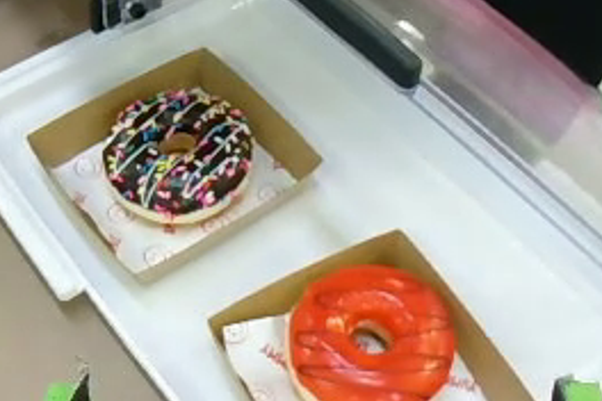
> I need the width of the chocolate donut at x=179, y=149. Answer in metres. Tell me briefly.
0.092 m, roughly.
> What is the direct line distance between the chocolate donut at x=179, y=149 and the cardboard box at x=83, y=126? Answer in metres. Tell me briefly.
Looks like 0.072 m.
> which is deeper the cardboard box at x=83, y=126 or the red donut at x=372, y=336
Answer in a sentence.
The cardboard box, it's more distant.
